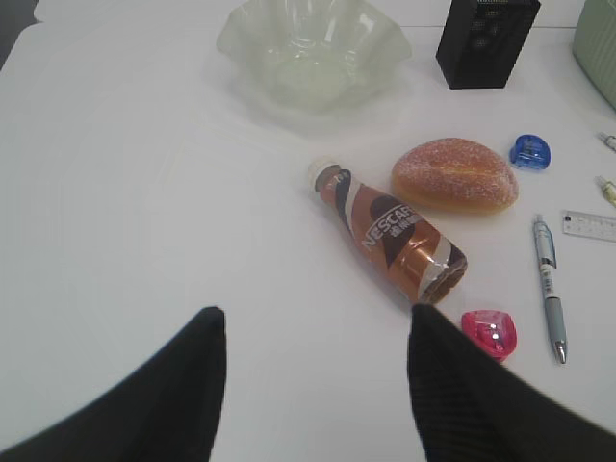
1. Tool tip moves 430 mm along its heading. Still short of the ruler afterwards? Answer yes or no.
no
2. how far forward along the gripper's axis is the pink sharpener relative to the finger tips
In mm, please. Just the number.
215
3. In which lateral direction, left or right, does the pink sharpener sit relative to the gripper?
right
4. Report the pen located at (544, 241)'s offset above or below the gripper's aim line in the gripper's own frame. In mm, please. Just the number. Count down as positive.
107
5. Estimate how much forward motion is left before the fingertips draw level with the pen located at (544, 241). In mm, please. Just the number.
301
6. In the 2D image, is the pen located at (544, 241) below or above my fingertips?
above
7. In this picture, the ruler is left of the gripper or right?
right
